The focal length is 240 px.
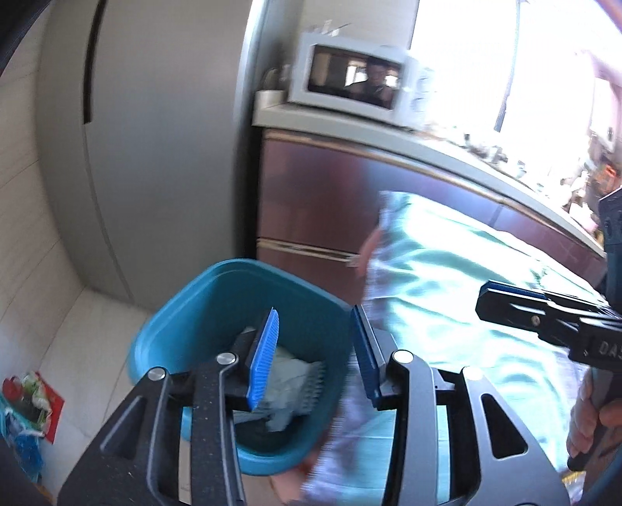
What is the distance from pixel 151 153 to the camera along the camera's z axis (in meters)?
0.444

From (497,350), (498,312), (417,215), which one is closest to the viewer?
(498,312)

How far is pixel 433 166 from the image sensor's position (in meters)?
0.546

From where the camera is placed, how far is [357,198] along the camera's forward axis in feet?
2.008

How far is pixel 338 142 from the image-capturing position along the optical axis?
526 mm

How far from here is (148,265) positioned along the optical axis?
0.673 m

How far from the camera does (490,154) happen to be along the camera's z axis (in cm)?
91.0

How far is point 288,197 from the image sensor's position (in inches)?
24.48

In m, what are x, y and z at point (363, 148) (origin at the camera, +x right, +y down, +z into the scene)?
(0.119, -0.247, 0.531)

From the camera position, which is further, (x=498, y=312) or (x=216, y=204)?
(x=216, y=204)

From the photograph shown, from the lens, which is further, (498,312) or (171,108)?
(171,108)

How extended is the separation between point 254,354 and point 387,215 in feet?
1.121

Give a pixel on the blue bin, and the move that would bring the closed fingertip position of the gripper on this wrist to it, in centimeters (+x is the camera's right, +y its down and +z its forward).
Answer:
(187,311), offset (-13.8, 3.1, 9.7)

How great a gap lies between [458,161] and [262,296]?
1.926ft

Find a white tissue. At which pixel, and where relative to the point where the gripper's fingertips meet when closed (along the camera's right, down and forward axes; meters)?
[290,376], offset (-0.032, 0.133, 0.160)

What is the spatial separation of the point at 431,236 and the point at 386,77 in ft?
1.881

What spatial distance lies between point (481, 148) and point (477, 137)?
0.190 ft

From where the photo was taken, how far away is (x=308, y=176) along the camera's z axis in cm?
58.4

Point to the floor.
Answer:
(86, 335)

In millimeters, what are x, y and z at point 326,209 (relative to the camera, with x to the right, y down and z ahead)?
(33, -114, 637)
